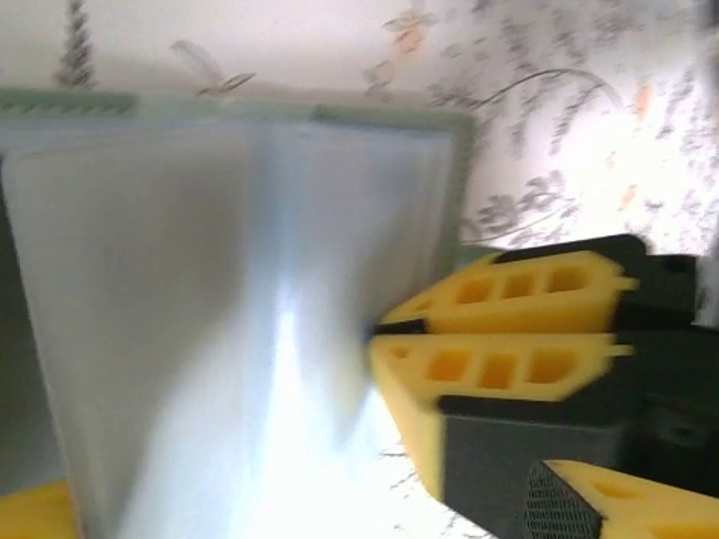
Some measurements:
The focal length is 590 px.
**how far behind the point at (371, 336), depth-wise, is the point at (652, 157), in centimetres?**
It's 15.0 centimeters farther away.

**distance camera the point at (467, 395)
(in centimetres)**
It's 12.6 centimeters away.

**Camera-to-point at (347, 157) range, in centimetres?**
That's 14.1 centimeters.

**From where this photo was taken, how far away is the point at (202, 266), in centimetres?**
That's 11.5 centimeters.

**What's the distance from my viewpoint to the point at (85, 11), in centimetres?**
It's 9.5 centimeters away.

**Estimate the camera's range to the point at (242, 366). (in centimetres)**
Maybe 13.0 centimeters.

